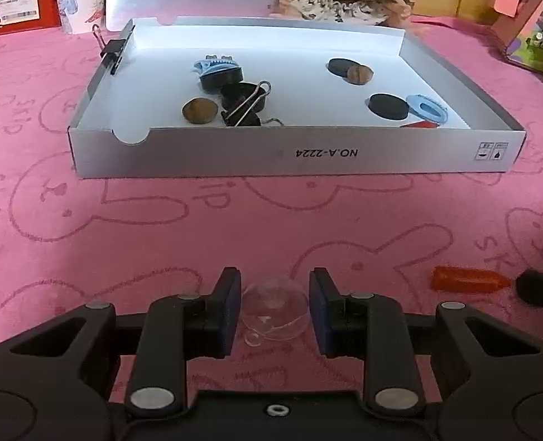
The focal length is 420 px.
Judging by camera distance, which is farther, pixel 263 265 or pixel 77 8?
pixel 77 8

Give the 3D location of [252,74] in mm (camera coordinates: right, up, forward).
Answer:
(-17, 126, 347)

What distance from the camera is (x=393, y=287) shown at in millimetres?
191

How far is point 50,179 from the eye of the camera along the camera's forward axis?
0.737 ft

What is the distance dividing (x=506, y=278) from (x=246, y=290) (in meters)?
0.135

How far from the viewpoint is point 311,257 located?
0.202m

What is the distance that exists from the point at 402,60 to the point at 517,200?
9.22 inches

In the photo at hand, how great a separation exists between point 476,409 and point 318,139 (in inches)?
7.47

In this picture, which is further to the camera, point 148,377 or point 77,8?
point 77,8

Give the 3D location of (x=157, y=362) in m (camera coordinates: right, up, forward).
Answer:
(-0.021, -0.027, 0.073)

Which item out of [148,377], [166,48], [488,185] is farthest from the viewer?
[166,48]

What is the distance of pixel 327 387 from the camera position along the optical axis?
0.501 ft

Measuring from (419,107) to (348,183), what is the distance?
12.0cm

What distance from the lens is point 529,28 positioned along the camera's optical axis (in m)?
0.447

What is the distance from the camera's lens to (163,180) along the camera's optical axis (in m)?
0.234

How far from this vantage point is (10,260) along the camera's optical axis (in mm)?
178

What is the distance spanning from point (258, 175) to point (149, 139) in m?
0.067

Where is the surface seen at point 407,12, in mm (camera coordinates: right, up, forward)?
(171, 258, 457)

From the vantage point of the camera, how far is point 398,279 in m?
0.195

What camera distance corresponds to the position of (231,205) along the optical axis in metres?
0.225

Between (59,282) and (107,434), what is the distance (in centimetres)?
14.1

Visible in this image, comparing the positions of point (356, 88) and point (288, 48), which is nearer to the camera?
point (356, 88)

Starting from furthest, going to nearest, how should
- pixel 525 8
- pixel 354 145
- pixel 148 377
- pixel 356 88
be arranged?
1. pixel 525 8
2. pixel 356 88
3. pixel 354 145
4. pixel 148 377
